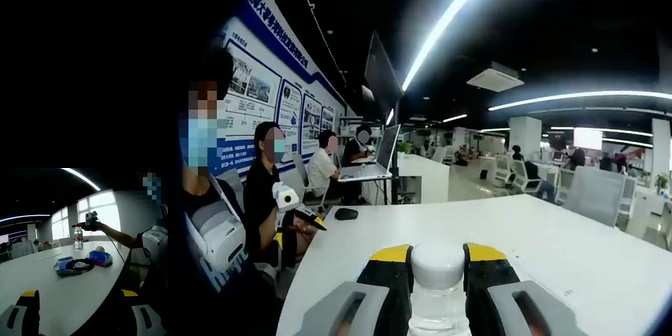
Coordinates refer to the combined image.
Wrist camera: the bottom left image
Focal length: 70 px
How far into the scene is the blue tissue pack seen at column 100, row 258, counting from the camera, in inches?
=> 14.5 in
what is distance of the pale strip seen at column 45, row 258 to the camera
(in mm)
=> 596 mm
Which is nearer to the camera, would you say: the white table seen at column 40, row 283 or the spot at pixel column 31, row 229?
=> the white table seen at column 40, row 283
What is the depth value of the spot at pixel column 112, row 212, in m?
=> 2.140 m
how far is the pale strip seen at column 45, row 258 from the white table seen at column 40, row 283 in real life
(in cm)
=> 42.1 cm
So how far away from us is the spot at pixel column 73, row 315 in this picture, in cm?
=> 10.9 cm
